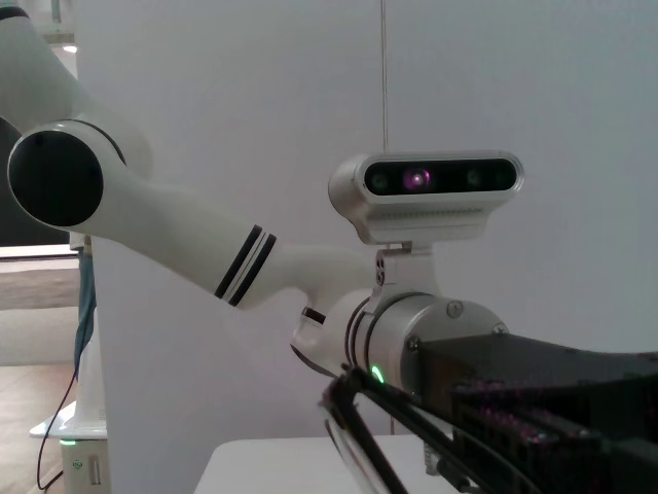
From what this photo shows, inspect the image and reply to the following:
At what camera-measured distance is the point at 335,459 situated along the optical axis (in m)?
0.656

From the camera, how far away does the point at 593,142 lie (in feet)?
2.238

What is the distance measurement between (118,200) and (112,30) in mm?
431

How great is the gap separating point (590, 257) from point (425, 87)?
0.263 meters

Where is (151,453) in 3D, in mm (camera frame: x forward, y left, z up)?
(758, 222, -247)

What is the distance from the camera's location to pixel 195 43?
695mm

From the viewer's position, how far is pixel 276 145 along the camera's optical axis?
703mm

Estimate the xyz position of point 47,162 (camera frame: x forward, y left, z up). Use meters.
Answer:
(0.331, 0.152, 0.046)

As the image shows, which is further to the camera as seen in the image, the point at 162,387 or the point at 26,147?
the point at 162,387

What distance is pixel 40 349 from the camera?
9.457 feet

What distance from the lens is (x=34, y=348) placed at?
9.463 ft

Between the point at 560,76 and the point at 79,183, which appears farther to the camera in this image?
the point at 560,76

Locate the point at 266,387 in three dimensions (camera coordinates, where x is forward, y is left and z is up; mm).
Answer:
(741, 82, -165)

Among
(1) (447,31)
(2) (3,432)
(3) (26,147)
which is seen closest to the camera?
(3) (26,147)

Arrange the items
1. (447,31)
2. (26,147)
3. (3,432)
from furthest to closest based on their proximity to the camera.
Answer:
(3,432), (447,31), (26,147)

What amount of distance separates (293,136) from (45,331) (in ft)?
8.456

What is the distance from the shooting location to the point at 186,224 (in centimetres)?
36.5

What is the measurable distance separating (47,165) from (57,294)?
2874mm

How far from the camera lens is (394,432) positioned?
0.741 meters

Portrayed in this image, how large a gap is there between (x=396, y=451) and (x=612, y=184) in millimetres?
372

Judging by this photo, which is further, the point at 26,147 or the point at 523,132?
the point at 523,132

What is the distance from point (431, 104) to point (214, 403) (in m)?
0.430

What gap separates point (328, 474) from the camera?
618 mm
